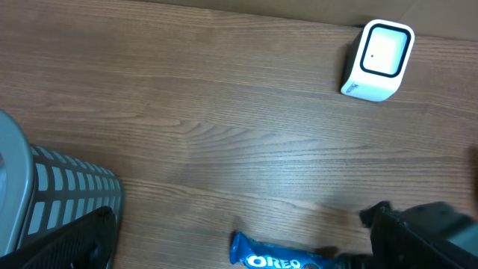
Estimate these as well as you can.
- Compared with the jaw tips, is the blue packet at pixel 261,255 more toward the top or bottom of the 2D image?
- The blue packet at pixel 261,255 is closer to the bottom edge than the jaw tips.
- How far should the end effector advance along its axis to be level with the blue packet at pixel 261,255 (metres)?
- 0.195 metres in the pointing direction.
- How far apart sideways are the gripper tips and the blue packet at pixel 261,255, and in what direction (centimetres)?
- Roughly 3.4 centimetres to the right.
